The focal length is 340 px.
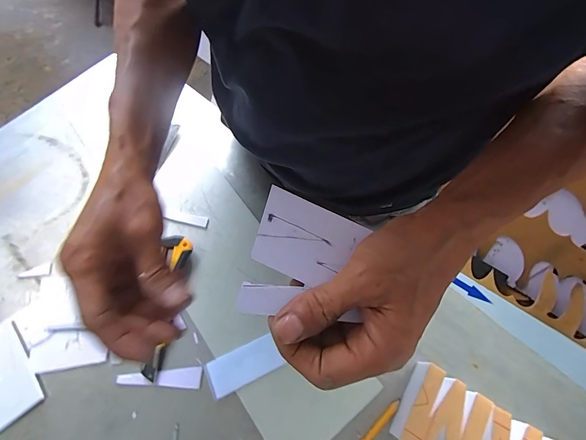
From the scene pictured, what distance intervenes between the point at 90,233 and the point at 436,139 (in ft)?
0.913

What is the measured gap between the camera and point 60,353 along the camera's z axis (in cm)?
41.9

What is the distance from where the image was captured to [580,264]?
104.9 cm

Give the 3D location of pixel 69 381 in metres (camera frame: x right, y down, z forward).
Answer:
(-0.258, 0.184, 0.413)

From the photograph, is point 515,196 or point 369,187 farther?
point 369,187

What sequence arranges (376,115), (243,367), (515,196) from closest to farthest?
(515,196) → (376,115) → (243,367)

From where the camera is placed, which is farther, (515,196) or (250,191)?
(250,191)

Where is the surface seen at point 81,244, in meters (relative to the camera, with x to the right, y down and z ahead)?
(-0.140, 0.015, 0.230)

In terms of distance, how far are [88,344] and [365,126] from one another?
0.404m

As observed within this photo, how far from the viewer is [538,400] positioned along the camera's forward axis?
0.428 meters

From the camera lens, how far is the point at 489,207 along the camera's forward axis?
0.214 metres

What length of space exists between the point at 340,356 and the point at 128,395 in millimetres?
319

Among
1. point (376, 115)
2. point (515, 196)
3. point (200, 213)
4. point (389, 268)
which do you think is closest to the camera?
point (389, 268)

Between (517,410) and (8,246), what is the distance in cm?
67.0

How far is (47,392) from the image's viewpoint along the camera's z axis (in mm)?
408

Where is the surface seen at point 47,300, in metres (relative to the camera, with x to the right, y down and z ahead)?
(-0.309, 0.099, 0.442)

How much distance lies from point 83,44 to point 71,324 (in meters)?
1.700

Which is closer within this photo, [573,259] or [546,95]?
[546,95]

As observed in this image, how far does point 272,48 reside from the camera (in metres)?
0.263

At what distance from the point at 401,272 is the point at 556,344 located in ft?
4.209

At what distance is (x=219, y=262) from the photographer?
18.14 inches

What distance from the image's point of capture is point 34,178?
49.7 centimetres

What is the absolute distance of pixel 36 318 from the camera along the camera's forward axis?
1.420 feet
